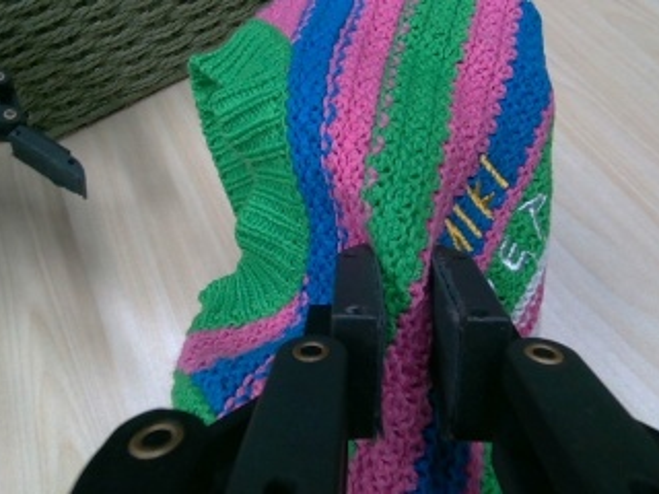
(1) Which is the more faraway one, the point at 91,89 or the point at 64,367? Return JSON.
Solution: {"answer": "point at 91,89"}
(2) Any idea how far the point at 151,118 is from the point at 264,334 (centimeters)? Return JSON.
Solution: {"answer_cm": 27.0}
(3) Checking: how far is the point at 264,334 from my camera right now (centimeters)? Return JSON.
Solution: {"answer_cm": 11.0}
(4) Quick one: the point at 517,387 or the point at 106,276, which is farther out from the camera? Return JSON.
Solution: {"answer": "point at 106,276"}
(5) how far away is the point at 182,188 from the camera in this shot
[centimeters] Return JSON.
Solution: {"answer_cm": 29.8}
